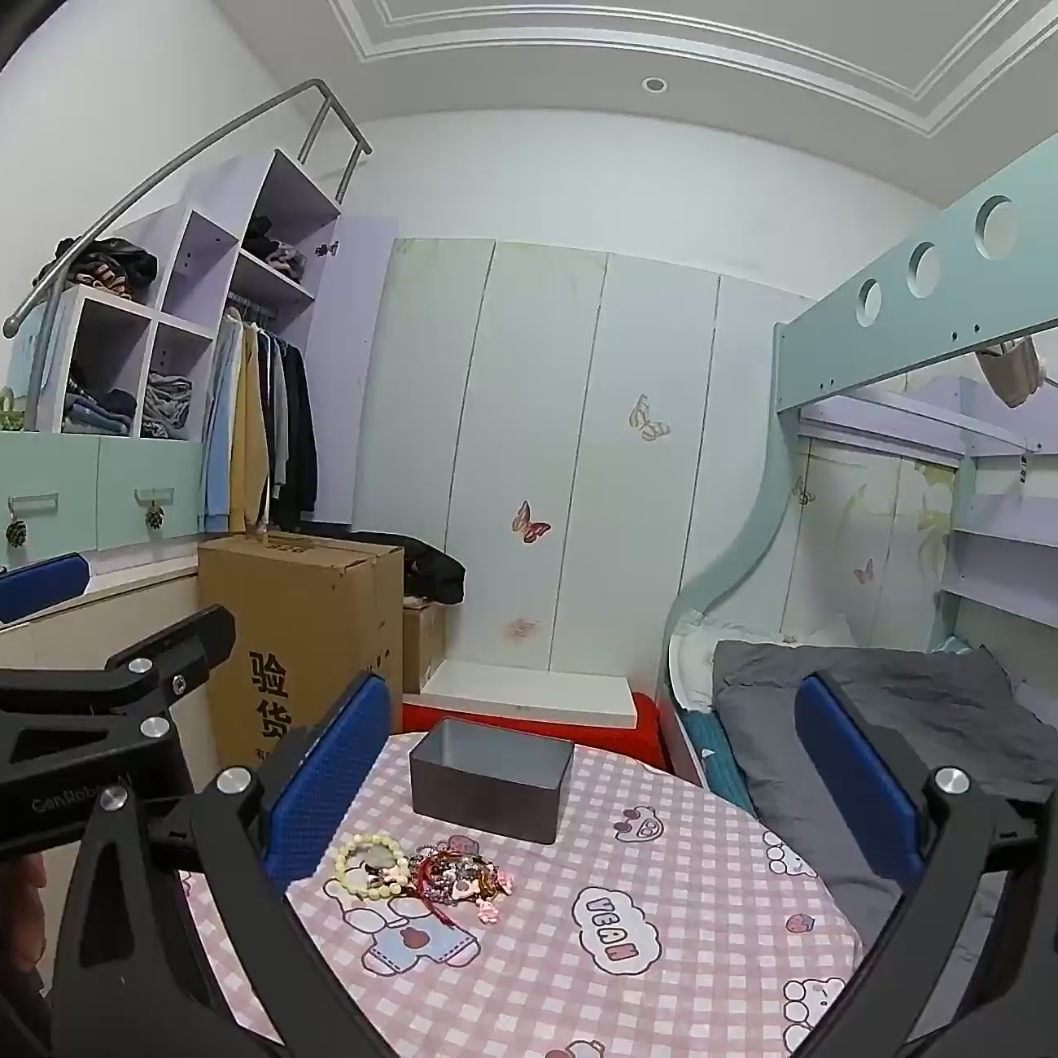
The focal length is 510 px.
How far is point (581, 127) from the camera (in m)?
1.50
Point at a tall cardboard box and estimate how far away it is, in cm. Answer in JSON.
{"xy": [319, 611], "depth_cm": 90.0}
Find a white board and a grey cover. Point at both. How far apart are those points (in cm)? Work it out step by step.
White board: pixel (631, 504), depth ~ 161.9 cm
Grey cover: pixel (957, 710), depth ~ 107.6 cm
Difference in the image plane ~ 107.5 cm
Depth difference = 161.9 - 107.6 = 54.3 cm
Distance = sqrt(difference in the image plane**2 + depth difference**2) = sqrt(107.5**2 + 54.3**2) = 120.4 cm
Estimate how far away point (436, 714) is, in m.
1.30
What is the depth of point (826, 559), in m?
1.64
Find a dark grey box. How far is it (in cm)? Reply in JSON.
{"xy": [478, 776], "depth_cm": 39.2}
